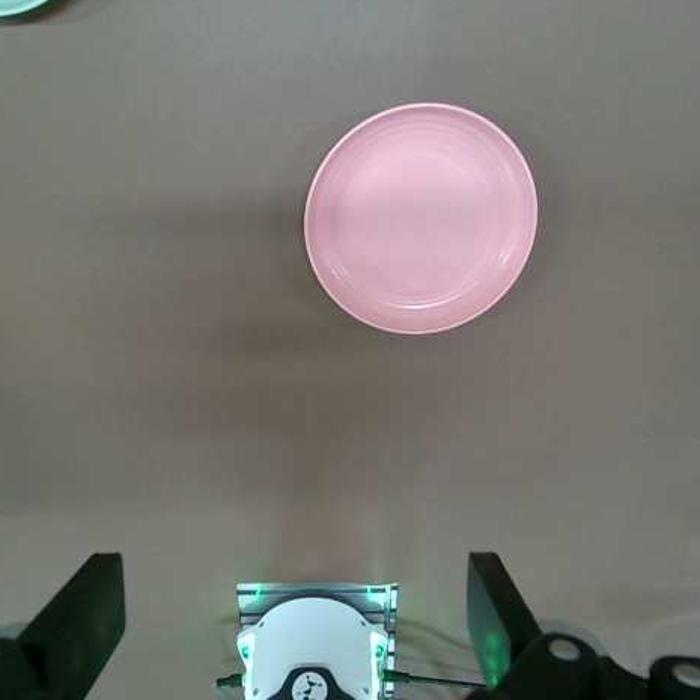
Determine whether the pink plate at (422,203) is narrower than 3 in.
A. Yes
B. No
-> B
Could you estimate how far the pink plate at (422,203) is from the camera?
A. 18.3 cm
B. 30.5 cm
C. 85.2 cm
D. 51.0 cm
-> D
